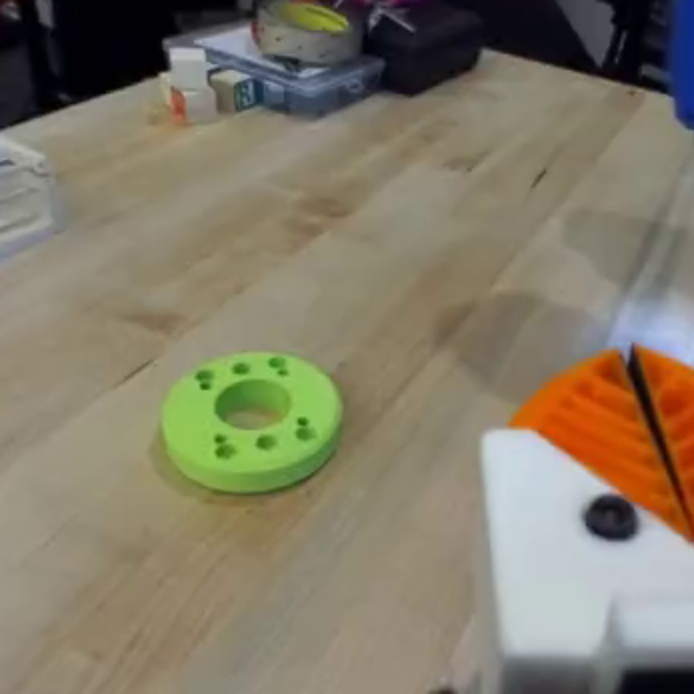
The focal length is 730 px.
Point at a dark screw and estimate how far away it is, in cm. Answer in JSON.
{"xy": [611, 513], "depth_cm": 11.3}
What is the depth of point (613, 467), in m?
0.133
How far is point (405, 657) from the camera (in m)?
0.294
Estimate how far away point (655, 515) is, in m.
0.122
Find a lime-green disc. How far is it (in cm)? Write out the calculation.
Position in the image: (251, 415)
Endpoints: (163, 423), (339, 423)
Size in pixels = 339 − 163 = 176 px
Actual size ≈ 8.5 cm
Depth = focal length × actual size ÷ size in pixels = 730 × 8.5 ÷ 176 = 35.3 cm
